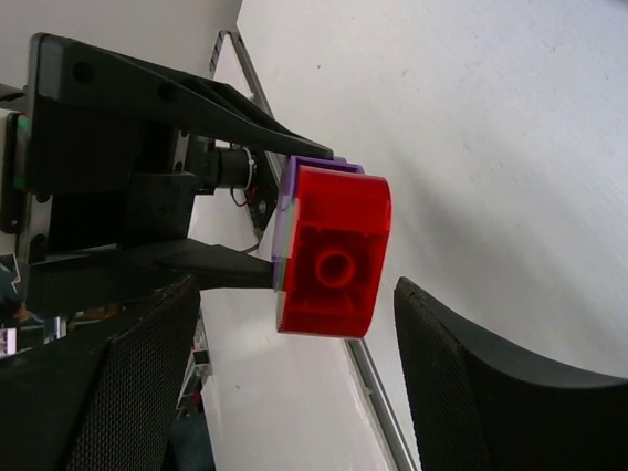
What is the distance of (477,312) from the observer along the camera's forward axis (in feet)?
1.036

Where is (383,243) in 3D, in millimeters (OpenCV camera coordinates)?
(23, 3, 146)

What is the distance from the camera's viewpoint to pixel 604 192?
0.785 ft

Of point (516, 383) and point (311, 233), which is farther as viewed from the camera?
point (311, 233)

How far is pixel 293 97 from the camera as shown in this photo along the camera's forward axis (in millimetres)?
572

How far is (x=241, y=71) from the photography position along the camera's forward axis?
730mm

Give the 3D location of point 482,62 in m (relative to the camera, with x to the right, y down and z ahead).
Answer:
(0.121, -0.125, 0.310)

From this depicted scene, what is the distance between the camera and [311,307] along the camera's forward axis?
151mm

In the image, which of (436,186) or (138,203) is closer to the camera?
(138,203)

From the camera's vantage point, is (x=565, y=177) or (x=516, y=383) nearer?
(x=516, y=383)

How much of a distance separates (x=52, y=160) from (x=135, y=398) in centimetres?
11.8

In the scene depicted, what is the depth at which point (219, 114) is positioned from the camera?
18.9 centimetres

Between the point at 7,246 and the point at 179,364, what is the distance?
10.8 cm

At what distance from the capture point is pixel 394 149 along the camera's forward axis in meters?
0.395

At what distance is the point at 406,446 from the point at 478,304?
159 mm

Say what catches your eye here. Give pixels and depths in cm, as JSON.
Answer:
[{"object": "red brick", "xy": [336, 255], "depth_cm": 14.8}]

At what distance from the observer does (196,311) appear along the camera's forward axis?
145 mm

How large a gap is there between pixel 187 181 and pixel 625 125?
9.50 inches
